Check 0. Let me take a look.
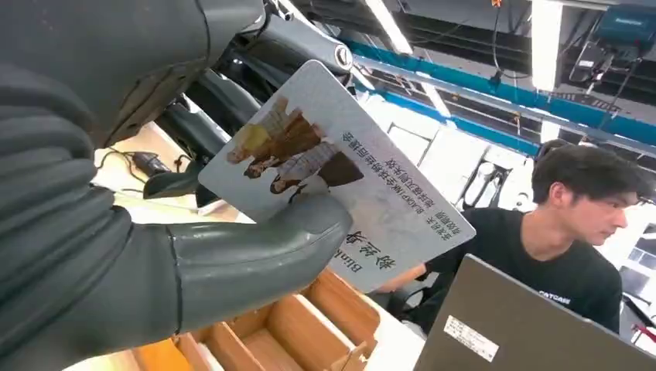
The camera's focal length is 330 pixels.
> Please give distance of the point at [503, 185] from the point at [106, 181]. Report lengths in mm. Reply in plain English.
roughly 1894 mm
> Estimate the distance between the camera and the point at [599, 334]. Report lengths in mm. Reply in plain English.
About 357 mm.
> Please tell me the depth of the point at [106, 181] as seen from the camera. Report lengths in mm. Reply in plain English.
668 mm or so.
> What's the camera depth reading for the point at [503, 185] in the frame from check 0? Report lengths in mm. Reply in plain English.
Roughly 1910 mm from the viewpoint.
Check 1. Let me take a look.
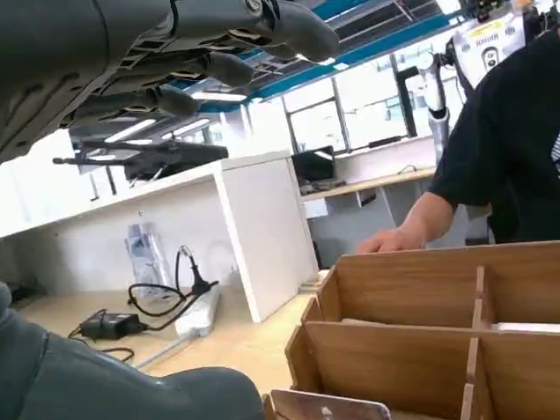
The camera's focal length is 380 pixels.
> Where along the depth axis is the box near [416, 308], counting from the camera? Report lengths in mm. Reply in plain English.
Somewhere near 263 mm.
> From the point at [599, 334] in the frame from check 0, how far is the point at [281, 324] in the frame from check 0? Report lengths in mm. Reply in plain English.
344 mm
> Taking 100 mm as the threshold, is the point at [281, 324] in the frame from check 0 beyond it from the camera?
yes
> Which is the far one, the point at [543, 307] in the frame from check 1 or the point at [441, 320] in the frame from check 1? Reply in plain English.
The point at [441, 320] in the frame from check 1 is farther.
